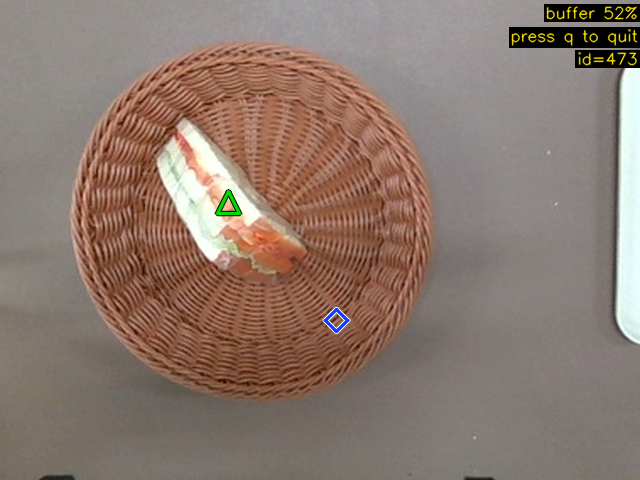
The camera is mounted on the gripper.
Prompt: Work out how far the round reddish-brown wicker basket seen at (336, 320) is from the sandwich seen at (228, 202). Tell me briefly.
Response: About 16.5 cm apart.

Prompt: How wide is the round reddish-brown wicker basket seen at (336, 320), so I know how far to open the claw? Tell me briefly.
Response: About 29.2 cm, judging by the image.

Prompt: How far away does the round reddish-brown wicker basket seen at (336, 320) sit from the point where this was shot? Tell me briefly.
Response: Close to 58.3 cm.

